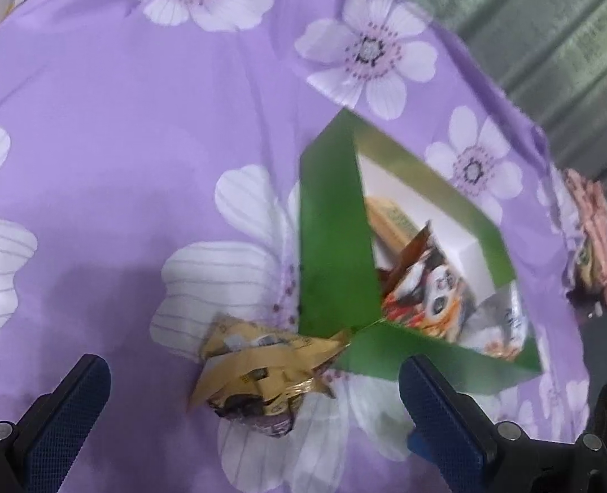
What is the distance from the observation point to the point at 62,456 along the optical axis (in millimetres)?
60

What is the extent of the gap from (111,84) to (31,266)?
0.163 meters

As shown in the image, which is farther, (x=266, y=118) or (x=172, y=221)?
(x=266, y=118)

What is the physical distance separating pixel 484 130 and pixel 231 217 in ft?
1.826

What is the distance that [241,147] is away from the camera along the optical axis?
10.19 inches

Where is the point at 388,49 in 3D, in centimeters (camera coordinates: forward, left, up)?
(46.8, -14.1, 30.2)

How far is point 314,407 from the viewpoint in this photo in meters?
0.190

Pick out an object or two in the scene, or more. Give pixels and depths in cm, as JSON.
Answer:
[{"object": "silvery pack", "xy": [505, 322], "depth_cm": 23.1}, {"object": "green box", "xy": [336, 265], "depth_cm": 20.7}, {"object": "panda-printed pack", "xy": [426, 291], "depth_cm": 20.4}, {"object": "purple flowered cloth", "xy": [101, 186], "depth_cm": 17.2}, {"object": "tan pack", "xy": [395, 223], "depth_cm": 31.1}]

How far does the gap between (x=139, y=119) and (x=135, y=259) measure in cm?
11.3

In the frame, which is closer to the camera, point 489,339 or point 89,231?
point 89,231

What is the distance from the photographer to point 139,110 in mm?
219

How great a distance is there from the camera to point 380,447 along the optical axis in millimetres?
203

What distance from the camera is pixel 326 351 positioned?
0.541ft

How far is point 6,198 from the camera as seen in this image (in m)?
0.129

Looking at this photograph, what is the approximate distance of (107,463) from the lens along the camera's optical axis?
10.7cm

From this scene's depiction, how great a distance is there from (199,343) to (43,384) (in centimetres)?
8.1

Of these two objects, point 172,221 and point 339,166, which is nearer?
point 172,221

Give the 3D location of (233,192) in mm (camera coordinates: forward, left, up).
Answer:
(230, 47, 36)
